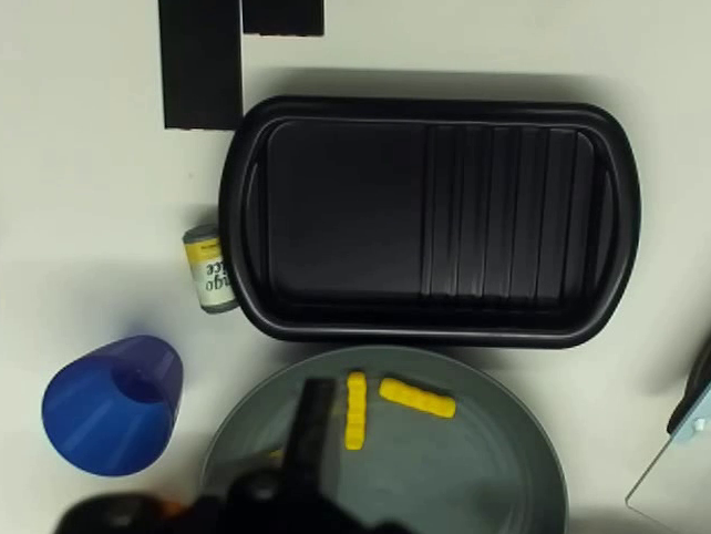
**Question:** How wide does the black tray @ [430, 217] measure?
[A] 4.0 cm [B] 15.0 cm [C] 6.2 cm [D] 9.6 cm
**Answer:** B

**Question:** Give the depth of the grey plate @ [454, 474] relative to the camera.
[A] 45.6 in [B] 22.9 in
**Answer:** B

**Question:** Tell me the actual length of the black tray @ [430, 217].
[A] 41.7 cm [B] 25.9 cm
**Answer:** B

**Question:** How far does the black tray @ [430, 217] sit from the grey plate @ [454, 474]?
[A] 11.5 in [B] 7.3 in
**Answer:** B

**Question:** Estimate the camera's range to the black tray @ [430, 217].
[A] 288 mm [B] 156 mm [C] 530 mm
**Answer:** C

